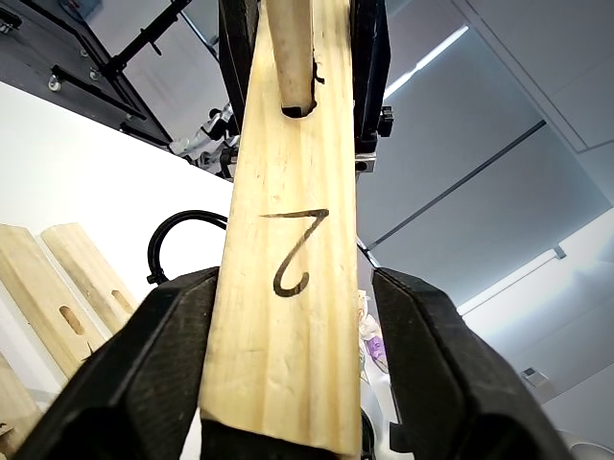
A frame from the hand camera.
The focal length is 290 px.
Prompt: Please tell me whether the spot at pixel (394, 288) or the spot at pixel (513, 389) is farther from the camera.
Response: The spot at pixel (394, 288) is the more distant one.

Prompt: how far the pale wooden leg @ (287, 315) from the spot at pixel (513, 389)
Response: Best guess: 5.4 cm.

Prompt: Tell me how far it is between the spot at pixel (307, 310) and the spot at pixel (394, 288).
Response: The distance is about 2.5 cm.

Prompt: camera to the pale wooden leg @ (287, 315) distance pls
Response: Somewhere near 8.4 cm.

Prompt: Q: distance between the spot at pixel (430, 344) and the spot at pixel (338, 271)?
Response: Around 3.7 cm.

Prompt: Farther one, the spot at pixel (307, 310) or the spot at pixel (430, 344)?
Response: The spot at pixel (307, 310).

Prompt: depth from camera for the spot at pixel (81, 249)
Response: Somewhere near 31.9 cm.

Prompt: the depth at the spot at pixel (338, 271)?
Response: Around 9.2 cm.

